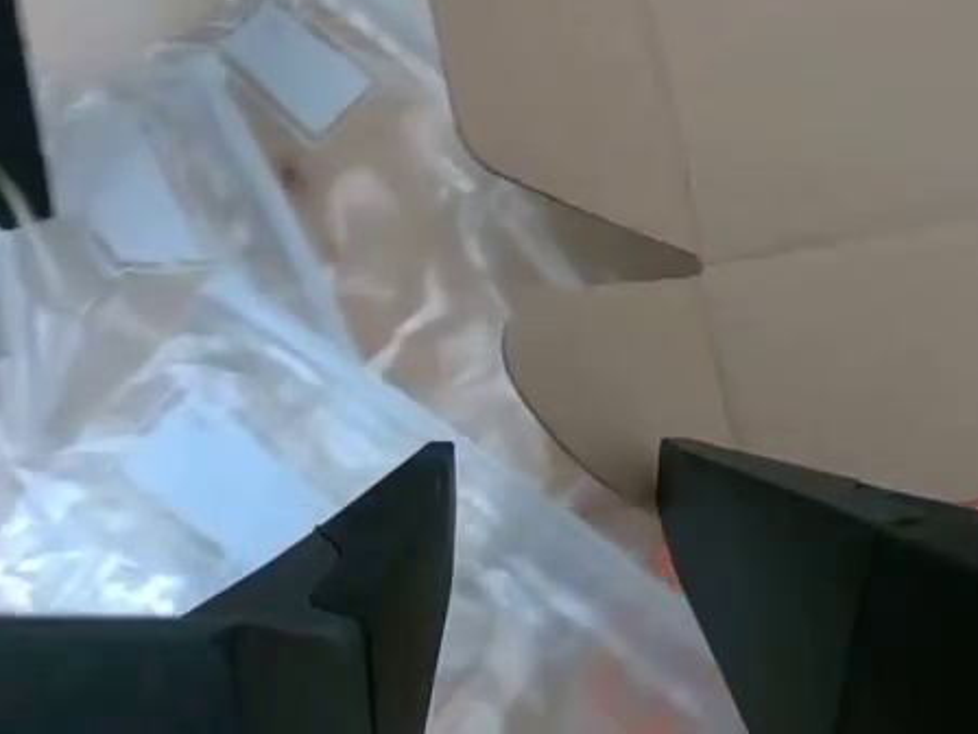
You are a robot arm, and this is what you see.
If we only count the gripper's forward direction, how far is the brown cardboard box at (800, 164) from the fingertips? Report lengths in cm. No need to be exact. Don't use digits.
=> Four centimetres
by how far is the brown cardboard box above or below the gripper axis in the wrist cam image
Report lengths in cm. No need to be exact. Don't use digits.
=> Up by four centimetres
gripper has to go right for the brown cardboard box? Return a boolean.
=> True
